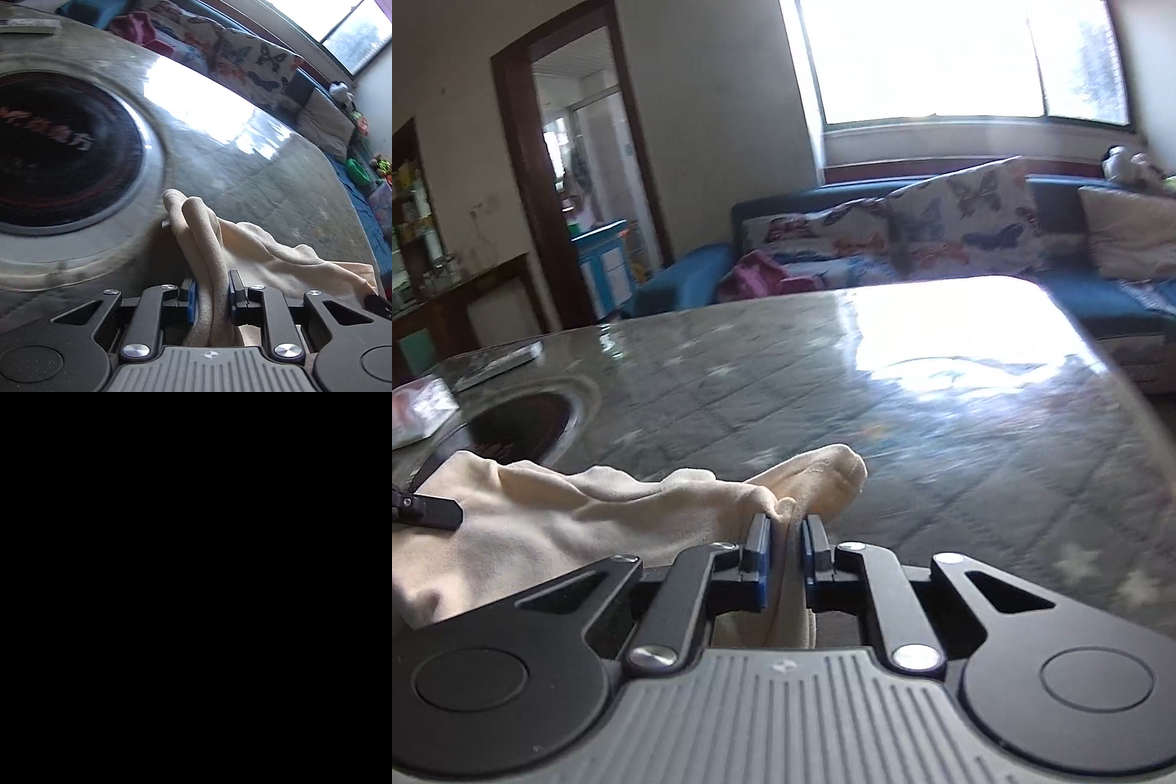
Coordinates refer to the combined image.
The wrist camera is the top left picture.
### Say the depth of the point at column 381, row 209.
66.1 inches.

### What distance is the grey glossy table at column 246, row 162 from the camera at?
15.1 inches.

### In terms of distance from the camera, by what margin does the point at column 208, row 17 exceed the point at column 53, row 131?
49.8 inches.

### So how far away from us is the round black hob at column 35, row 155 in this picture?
8.0 inches.

